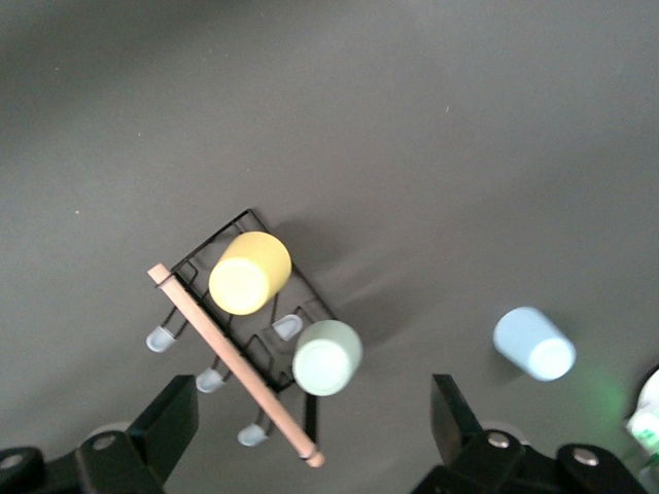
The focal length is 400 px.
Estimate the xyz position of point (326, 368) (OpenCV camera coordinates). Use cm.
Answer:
(-0.5, 11.7, 38.7)

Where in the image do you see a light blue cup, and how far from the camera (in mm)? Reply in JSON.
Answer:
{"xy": [534, 345], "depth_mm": 488}

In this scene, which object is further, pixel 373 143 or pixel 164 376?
pixel 164 376

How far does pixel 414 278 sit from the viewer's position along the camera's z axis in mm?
543

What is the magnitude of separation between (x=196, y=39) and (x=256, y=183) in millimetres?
180

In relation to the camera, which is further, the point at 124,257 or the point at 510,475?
the point at 124,257

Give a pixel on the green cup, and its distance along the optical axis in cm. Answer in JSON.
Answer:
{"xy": [326, 356], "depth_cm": 38.8}

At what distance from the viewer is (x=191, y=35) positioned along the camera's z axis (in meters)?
0.461

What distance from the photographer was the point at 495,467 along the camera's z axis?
0.093 m

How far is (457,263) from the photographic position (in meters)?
0.543

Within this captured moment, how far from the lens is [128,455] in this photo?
0.099m

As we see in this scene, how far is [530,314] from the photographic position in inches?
21.66

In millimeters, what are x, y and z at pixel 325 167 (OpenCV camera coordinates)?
(-8, -103, 504)

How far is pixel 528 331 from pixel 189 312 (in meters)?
0.416

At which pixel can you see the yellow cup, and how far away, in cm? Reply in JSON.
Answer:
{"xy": [249, 272], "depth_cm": 36.8}

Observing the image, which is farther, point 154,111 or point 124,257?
point 124,257

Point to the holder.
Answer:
[221,248]

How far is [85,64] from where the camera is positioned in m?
0.460

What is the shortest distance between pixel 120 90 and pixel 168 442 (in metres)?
0.469

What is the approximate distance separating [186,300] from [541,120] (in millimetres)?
475

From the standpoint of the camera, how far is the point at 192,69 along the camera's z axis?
1.538ft
